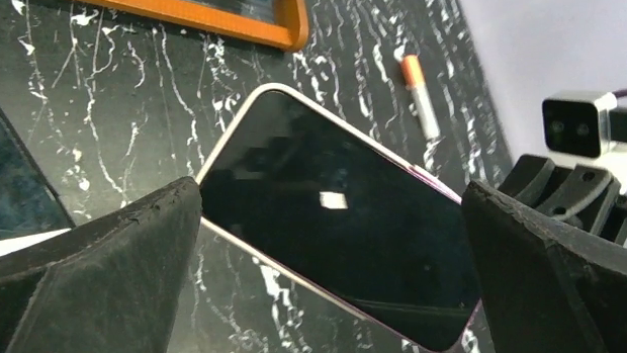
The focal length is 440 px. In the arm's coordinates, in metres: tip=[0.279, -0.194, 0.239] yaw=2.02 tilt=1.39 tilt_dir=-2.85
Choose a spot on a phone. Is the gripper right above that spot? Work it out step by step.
Phone: pixel (322, 203)
Where the gripper would land: (237, 223)
Gap right in the image: about 0.029 m
Gap up in the image: about 0.010 m
Image right, in the arm's axes = (cos(yaw), sin(yaw)) = (cos(2.02), sin(2.02)) = (-0.434, 0.901)
Image up, in the arm's axes = (-sin(yaw), cos(yaw)) = (-0.901, -0.434)
Move = gap right * image right + gap up * image up = 0.029 * (-0.434, 0.901) + 0.010 * (-0.901, -0.434) = (-0.022, 0.022) m
Goal = tip + move = (0.279, -0.194) + (-0.022, 0.022) = (0.257, -0.172) m
Length of the move = sqrt((-0.022)^2 + 0.022^2) = 0.031 m
Lined up (within 0.02 m)? 0.031 >= 0.02, so no
